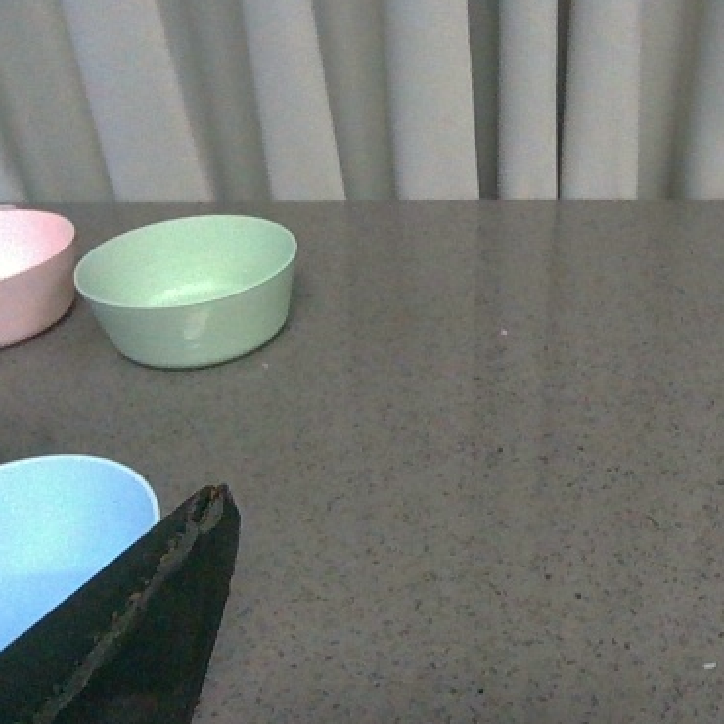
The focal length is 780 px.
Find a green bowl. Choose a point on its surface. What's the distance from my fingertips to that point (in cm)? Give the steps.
Where the fingertips would meet: pixel (527, 501), depth ~ 10.0 cm
Green bowl: pixel (141, 288), depth ~ 46.4 cm
Ahead = object depth - fingertip depth = 46.4 - 10.0 = 36.4 cm
Right of the fingertips ~ -20.2 cm
Down from the fingertips ~ -4.5 cm
Straight-line distance = sqrt(ahead**2 + right**2 + down**2) = sqrt(36.4**2 + (-20.2)**2 + (-4.5)**2) = 41.9 cm
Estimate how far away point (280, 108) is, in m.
0.598
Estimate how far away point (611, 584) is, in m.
0.284
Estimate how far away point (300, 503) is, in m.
0.324
